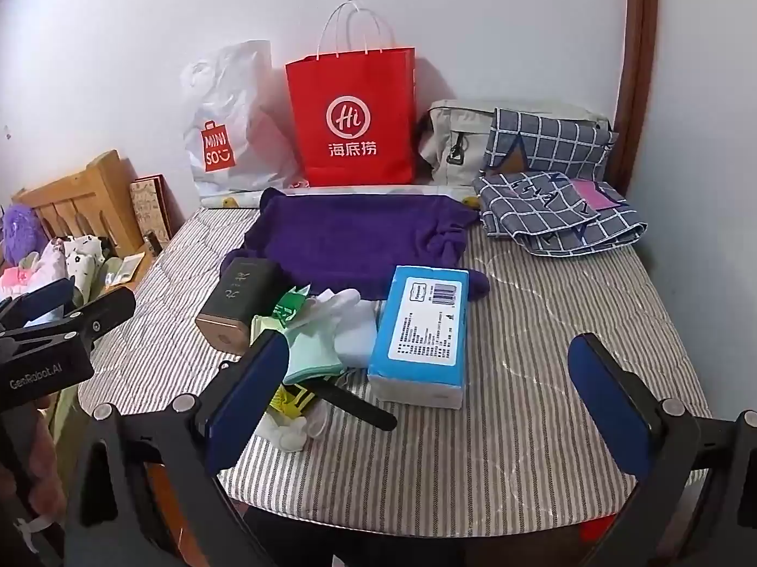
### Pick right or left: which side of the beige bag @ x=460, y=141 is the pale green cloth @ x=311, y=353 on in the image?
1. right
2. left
2

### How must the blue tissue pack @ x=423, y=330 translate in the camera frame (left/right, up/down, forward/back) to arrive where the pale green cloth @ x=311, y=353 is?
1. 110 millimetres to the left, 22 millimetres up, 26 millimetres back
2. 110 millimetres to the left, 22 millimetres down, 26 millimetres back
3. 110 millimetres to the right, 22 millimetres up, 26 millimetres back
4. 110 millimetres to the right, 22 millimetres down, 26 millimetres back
2

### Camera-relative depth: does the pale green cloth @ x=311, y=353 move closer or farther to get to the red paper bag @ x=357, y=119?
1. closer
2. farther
2

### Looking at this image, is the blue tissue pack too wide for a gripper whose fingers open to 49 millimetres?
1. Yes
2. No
1

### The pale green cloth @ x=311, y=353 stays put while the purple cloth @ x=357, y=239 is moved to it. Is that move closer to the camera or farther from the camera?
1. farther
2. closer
2

